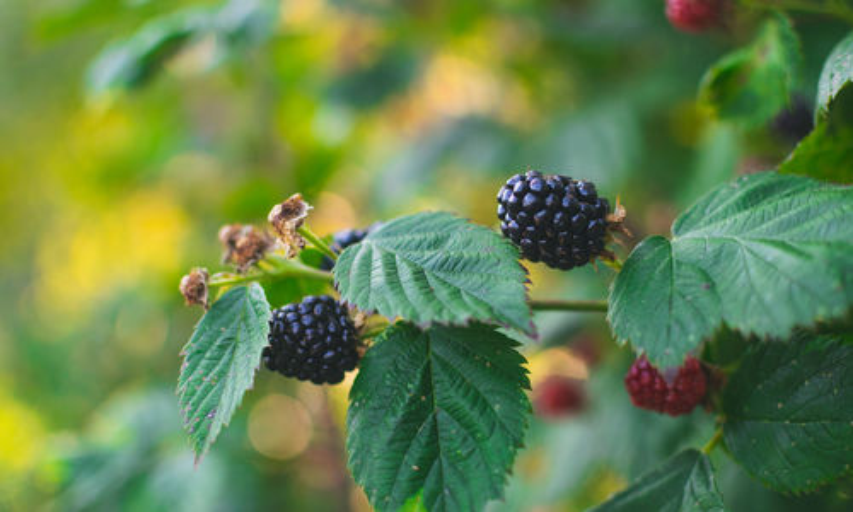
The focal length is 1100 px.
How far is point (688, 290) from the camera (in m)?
0.210
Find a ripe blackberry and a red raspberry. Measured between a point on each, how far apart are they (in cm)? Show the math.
Ripe blackberry: pixel (553, 219), depth: about 22.1 cm
Red raspberry: pixel (666, 386), depth: about 24.1 cm
Offset across the image: about 4.5 cm
Depth offset = 24.1 - 22.1 = 2.0 cm
Total distance = sqrt(offset across the image^2 + depth offset^2) = sqrt(4.5^2 + 2.0^2) = 4.9 cm
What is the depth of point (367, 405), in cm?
22.4
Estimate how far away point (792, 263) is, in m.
0.202
